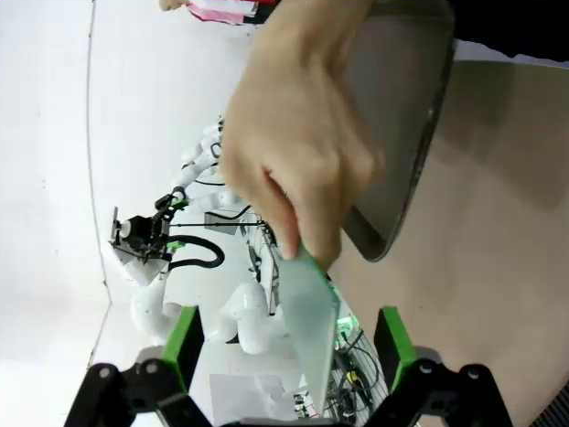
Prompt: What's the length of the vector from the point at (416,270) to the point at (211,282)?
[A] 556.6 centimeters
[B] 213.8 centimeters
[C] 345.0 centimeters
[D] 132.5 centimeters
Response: [C] 345.0 centimeters

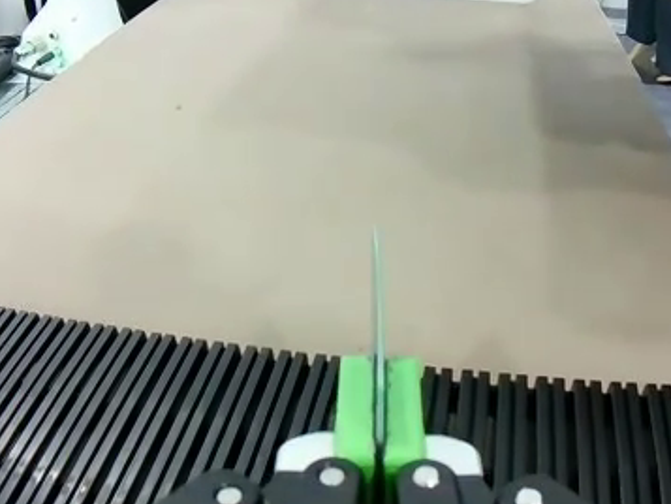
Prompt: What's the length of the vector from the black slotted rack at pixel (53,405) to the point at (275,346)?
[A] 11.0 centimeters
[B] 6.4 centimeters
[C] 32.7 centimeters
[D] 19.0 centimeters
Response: [A] 11.0 centimeters

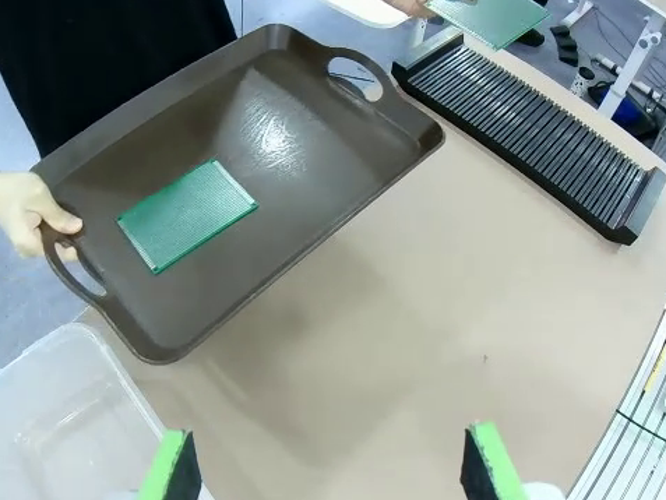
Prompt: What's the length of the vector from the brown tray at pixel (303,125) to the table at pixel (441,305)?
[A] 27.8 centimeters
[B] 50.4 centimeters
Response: [A] 27.8 centimeters

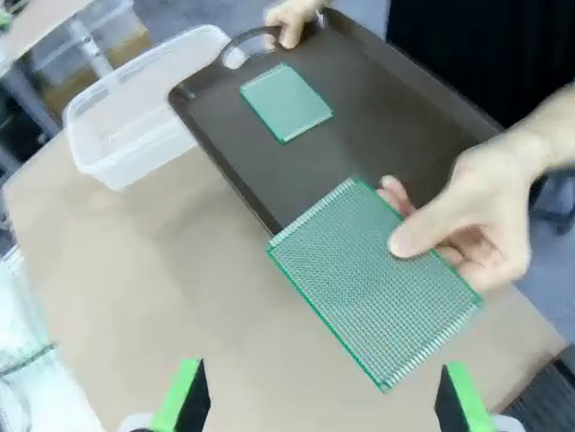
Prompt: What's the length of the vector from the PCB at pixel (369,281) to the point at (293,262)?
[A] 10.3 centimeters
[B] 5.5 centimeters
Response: [B] 5.5 centimeters

